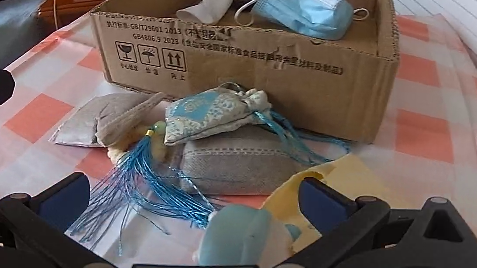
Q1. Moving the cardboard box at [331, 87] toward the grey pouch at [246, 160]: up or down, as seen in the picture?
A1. down

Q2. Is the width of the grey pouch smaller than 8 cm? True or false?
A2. true

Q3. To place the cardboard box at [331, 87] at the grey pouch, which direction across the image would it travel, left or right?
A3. left

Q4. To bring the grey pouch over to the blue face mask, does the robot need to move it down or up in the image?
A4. up

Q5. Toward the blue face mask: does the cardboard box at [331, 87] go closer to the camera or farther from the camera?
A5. farther

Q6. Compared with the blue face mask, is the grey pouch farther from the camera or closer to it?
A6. closer

